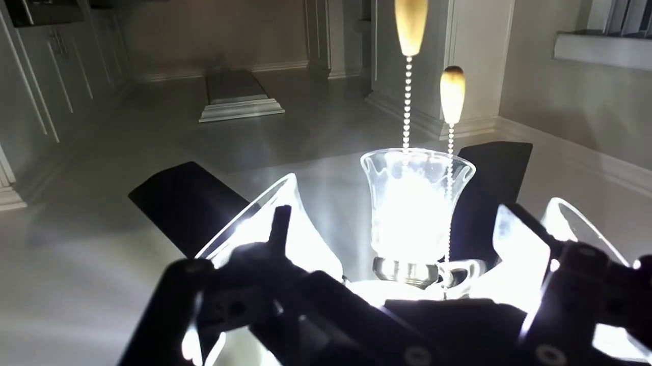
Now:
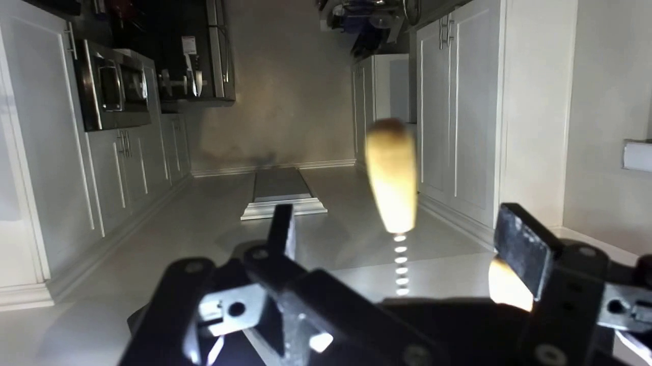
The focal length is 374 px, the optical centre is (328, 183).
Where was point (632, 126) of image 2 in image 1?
[565, 19]
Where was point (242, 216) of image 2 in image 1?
[200, 119]
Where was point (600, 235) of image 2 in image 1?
[528, 121]
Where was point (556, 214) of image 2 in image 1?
[494, 104]
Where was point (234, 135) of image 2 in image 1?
[176, 35]
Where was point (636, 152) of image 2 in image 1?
[566, 43]
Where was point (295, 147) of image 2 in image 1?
[244, 47]
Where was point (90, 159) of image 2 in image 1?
[27, 59]
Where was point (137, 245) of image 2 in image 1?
[96, 150]
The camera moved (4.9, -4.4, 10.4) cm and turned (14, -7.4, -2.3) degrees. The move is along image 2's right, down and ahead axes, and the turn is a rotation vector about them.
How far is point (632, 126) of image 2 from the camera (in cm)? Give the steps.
Same point in image 1: (565, 19)
Lens distortion: small
With the camera's turn undone = (565, 19) rotated by (-14, 7.4, 2.3) degrees = (623, 120)
Disparity in x = 623 - 632 = -9 px, too small to triangulate
Depth ~ 138.0 cm
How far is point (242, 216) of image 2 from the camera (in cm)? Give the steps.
Same point in image 1: (200, 119)
Lens distortion: small
With the camera's turn undone = (200, 119) rotated by (-14, 7.4, 2.3) degrees = (254, 208)
Disparity in x = 254 - 242 = 12 px
Pixels from centre = 254 - 328 = -74 px
Depth = (focal length * move right - pixels from centre * move ahead) / disparity = (374 * 4.9 - (-74) * 10.4) / 12 = (1832.6 - (-769.6)) / 12 = 2602.2 / 12 = 216.8 cm
